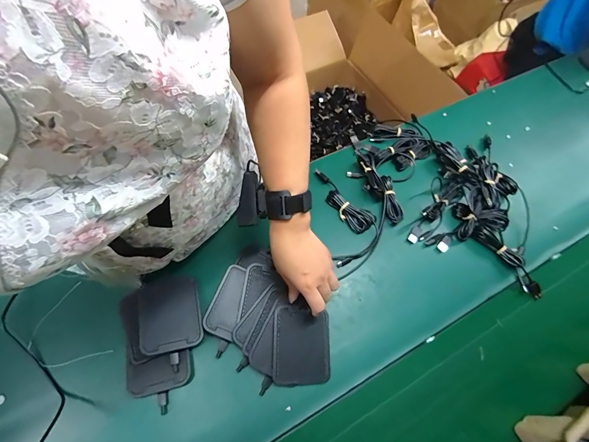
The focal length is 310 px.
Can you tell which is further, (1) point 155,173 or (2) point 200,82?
(1) point 155,173

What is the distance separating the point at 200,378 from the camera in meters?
0.42

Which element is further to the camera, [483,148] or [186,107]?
[483,148]

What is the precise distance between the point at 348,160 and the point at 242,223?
26.9cm

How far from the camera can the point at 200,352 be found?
431 mm

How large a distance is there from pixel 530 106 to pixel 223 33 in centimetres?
80.0

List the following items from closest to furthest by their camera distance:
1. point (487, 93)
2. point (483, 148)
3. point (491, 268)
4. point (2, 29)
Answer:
point (2, 29) < point (491, 268) < point (483, 148) < point (487, 93)

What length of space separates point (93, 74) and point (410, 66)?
1.03 metres

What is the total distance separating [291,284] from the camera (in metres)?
0.44

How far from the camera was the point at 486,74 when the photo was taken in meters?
1.14

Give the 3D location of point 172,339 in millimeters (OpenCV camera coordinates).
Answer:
(-163, 159, 416)

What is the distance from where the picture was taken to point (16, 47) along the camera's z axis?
120 millimetres

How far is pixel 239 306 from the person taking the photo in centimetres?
44.5

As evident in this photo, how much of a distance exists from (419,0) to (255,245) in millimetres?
1260

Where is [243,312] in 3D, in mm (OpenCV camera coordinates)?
(-72, 129, 442)

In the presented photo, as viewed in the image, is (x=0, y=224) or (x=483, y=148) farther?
(x=483, y=148)

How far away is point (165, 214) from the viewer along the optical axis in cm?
30.7

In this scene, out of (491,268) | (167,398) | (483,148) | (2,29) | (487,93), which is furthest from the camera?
(487,93)

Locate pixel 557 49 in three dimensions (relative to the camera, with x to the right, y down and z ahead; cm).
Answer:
(76.2, -49.8, 90.1)

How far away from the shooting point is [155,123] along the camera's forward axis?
18.1 cm

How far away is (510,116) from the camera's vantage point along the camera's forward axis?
0.68m

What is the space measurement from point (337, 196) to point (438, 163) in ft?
0.72

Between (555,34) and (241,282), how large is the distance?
44.54 inches
